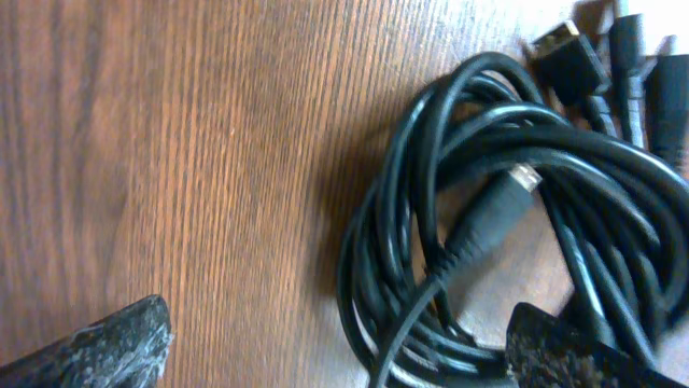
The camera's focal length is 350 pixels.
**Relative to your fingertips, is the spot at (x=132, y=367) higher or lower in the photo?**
Lower.

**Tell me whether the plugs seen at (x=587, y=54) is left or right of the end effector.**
Right.

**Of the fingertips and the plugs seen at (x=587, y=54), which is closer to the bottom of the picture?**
The fingertips.

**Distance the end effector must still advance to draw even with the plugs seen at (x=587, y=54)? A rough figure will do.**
0.05m.

